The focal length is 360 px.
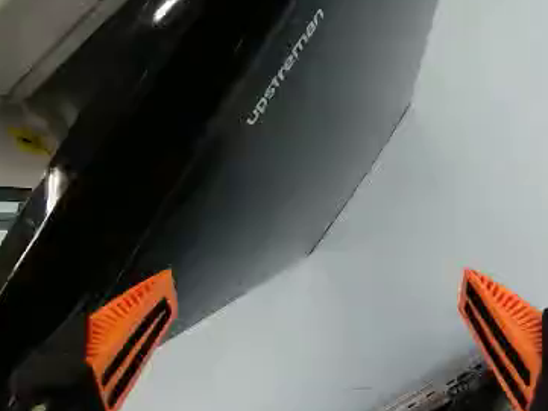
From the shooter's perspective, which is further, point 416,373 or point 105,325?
point 416,373

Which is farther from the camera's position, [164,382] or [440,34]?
[164,382]

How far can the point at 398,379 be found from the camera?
838 mm

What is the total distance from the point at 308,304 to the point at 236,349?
0.749ft

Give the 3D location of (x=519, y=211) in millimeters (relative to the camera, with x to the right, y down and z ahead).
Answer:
(566, 15, 776)

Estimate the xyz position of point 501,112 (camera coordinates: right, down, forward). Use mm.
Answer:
(536, -218, 795)

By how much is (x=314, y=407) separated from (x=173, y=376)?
0.385 metres

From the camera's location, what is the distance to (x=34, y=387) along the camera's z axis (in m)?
0.113

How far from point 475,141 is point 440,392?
570 millimetres

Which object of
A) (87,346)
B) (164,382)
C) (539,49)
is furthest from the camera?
(164,382)

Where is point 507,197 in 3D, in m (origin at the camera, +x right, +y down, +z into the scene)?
(0.542, -0.017, 0.785)

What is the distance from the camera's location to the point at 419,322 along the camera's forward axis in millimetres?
831

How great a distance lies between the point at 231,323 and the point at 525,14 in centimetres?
104.8

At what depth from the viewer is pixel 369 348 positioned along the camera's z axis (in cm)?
86.1

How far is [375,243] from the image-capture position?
86.5 centimetres

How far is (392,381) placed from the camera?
842 millimetres

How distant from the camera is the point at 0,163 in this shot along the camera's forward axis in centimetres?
30.4

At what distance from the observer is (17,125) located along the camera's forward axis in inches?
13.76

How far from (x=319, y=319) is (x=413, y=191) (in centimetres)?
39.0

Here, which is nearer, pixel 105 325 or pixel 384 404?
pixel 105 325

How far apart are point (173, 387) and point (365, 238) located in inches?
25.42

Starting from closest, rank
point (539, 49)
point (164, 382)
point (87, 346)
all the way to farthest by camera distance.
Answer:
point (87, 346)
point (539, 49)
point (164, 382)

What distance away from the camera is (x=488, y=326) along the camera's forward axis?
0.143 metres
